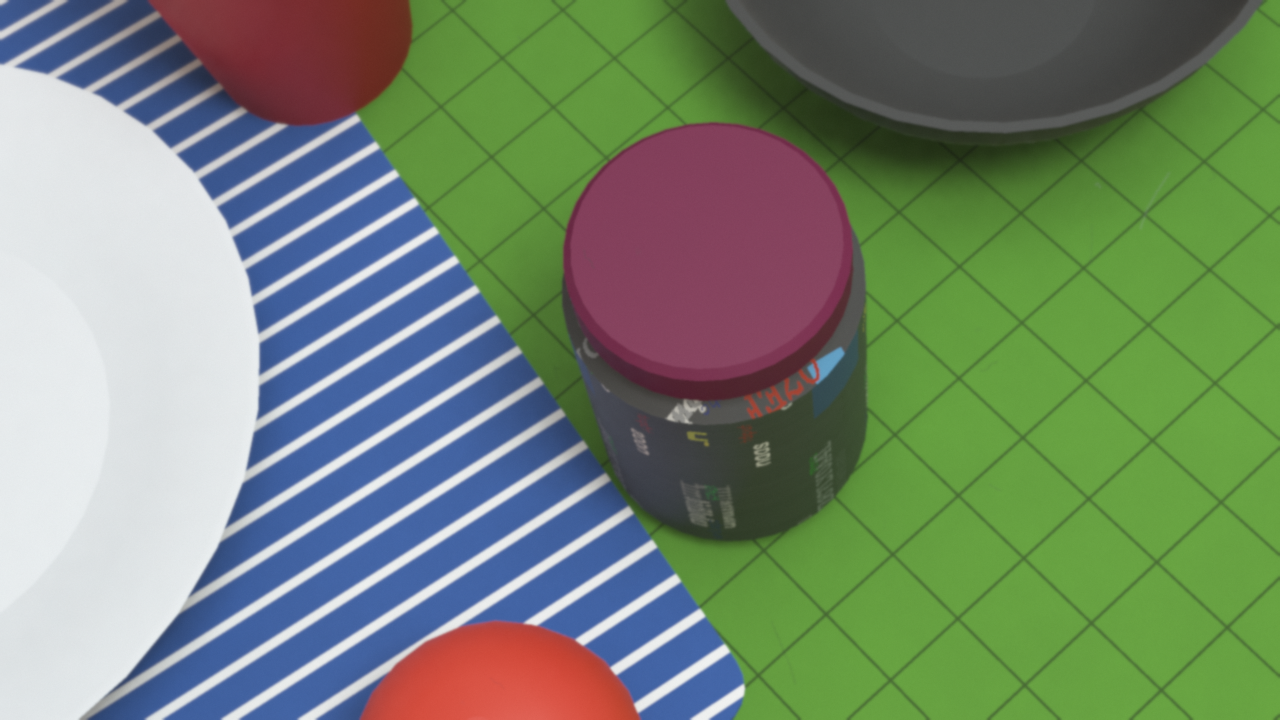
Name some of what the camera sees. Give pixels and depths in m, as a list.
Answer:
- jar (720, 328): 0.451 m

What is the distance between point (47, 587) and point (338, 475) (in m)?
0.08

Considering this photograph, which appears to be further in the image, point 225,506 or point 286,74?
point 286,74

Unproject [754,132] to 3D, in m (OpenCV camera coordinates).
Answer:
(0.026, -0.051, 0.470)

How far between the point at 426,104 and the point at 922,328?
0.16m

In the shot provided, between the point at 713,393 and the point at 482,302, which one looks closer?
the point at 713,393

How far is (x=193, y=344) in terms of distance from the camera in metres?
0.56

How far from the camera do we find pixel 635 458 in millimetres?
504

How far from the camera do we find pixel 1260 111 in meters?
0.58

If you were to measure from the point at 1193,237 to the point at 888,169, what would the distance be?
0.279 ft

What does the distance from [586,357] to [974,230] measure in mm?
148

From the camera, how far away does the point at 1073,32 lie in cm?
58.9

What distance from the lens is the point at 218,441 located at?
545 mm

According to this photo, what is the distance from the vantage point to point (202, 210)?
22.45 inches

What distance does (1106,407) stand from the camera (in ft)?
1.79

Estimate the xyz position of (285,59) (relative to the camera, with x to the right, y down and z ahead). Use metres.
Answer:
(-0.096, -0.082, 0.565)

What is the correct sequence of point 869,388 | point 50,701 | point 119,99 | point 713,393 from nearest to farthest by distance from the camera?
point 713,393 < point 50,701 < point 869,388 < point 119,99

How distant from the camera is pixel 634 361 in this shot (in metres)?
0.45
